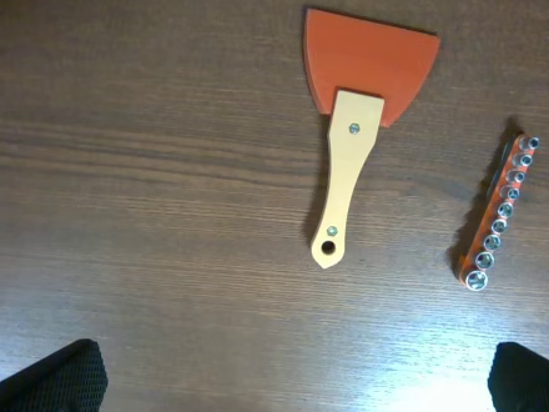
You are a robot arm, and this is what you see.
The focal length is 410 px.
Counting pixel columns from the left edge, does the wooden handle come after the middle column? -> Yes.
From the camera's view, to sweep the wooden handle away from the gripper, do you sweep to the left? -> No.
